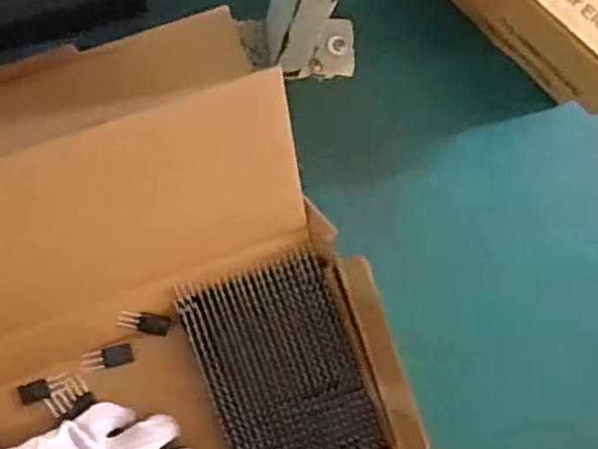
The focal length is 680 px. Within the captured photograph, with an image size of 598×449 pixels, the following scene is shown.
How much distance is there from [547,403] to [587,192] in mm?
190

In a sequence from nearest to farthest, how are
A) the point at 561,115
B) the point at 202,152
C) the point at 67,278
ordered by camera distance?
the point at 202,152 < the point at 67,278 < the point at 561,115

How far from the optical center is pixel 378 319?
480 millimetres

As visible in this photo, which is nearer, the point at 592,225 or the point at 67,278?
the point at 67,278

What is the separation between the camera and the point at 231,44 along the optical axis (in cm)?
51.7

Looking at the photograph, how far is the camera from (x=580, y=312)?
610 millimetres

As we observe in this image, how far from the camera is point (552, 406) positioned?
610 millimetres

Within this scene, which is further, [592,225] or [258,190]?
[592,225]

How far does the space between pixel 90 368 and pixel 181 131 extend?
0.211m

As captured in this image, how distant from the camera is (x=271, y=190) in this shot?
0.461 m

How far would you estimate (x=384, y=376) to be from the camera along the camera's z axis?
48.5 centimetres

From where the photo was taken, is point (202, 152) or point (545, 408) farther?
point (545, 408)

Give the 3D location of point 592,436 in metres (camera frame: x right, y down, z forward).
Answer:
(0.249, 0.181, 0.590)

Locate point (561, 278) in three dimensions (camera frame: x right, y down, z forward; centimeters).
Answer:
(23.3, 4.9, 61.9)

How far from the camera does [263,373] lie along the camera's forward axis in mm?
500

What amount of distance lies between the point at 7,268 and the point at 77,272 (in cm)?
4.7

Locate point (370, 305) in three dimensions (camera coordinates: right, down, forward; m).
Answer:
(0.050, 0.057, 0.481)

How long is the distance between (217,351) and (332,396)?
0.091 metres

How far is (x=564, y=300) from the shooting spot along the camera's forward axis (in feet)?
2.023

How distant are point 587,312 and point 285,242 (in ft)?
0.949

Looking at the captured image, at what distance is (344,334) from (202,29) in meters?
0.250

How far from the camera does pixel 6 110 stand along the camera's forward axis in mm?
480

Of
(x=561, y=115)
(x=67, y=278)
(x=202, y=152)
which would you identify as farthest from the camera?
(x=561, y=115)
